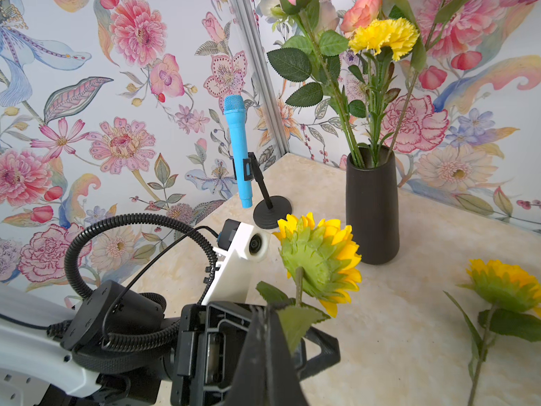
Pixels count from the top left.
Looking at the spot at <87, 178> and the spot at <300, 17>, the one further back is the spot at <87, 178>.
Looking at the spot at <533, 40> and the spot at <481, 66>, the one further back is the spot at <481, 66>.
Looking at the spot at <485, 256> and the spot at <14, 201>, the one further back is the spot at <14, 201>.
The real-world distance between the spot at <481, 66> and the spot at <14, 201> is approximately 92.7 cm.
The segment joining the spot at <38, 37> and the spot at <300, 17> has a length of 51.6 cm.
